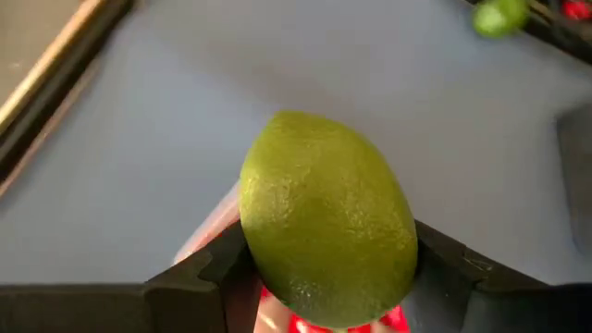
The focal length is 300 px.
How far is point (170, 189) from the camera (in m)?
0.279
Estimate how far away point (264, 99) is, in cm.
30.9
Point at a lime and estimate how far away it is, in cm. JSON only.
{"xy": [326, 217], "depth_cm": 6.9}
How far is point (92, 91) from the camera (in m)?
0.288
